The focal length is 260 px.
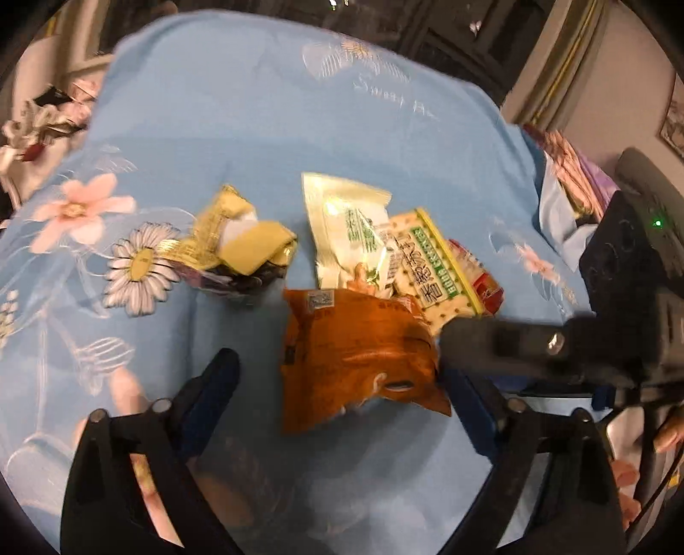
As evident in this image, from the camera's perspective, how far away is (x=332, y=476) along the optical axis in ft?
0.31

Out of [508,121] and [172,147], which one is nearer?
[172,147]

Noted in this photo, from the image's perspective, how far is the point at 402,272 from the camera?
0.18 m

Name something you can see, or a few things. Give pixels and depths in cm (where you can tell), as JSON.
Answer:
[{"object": "green-and-yellow cracker pack", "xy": [436, 265], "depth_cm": 18.2}, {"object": "cluttered side table", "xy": [38, 123]}, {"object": "yellow crumpled wrapper", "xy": [243, 238], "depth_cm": 10.8}, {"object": "blue flowered cloth", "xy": [265, 107], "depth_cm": 28.3}, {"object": "pale green packet", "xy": [346, 222], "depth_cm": 15.2}, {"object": "orange packet", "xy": [354, 354], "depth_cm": 10.2}]

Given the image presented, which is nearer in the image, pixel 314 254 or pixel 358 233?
pixel 358 233

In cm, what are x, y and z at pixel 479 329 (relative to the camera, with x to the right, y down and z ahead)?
(4.3, 1.6, 7.3)

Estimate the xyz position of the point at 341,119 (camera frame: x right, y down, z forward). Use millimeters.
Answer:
(-2, -229, 326)

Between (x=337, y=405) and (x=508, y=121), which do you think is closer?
(x=337, y=405)

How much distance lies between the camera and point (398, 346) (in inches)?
4.18

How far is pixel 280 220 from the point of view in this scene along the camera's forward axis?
19.9cm

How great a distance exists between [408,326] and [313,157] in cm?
26.6

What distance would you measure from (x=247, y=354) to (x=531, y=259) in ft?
1.47

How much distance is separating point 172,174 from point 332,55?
0.30 meters

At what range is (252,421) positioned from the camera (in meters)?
0.10

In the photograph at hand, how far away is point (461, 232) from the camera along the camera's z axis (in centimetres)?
31.3

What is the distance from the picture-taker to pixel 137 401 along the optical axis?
0.268 feet

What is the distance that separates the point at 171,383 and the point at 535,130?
0.88m

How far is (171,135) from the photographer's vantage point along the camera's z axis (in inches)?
9.15
